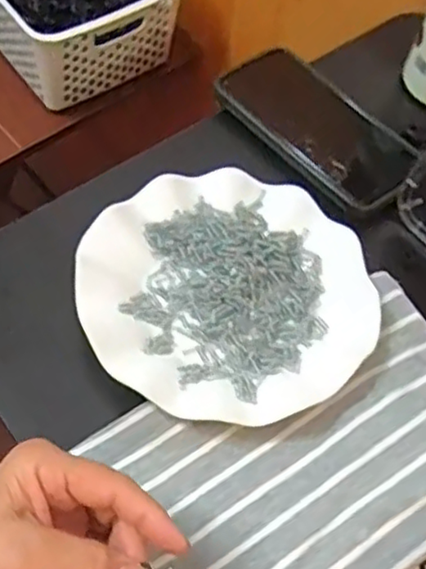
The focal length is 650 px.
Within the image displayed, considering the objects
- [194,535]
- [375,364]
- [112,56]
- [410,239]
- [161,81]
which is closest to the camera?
[194,535]

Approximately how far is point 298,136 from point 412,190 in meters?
0.196

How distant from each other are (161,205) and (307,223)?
0.099m

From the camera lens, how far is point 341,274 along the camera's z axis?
44.8cm

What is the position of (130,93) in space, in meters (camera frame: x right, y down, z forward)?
(-0.109, -0.237, 0.868)

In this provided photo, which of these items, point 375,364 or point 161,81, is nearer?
point 375,364

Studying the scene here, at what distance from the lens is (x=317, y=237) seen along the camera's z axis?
0.461 m

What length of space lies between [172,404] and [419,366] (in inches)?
6.47

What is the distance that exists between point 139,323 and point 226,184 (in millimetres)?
123

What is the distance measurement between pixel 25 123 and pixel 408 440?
25.02 inches

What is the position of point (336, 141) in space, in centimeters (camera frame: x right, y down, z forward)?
(11.0, -12.8, 65.6)

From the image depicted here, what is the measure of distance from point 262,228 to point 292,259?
0.032 m

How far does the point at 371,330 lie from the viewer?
421 mm

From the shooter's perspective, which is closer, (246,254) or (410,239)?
(246,254)

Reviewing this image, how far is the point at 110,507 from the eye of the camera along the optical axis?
29.6 centimetres

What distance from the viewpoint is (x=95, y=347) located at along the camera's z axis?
0.388 metres

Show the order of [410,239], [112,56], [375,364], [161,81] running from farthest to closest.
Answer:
[161,81] > [112,56] > [410,239] > [375,364]

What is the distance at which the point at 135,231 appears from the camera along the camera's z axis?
1.460 ft

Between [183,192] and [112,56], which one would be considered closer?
[183,192]

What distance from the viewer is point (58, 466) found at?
0.281 metres

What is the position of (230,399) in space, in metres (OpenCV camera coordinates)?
(0.010, 0.069, 0.386)

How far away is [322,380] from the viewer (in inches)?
15.73

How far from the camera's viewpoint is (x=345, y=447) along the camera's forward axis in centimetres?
39.7
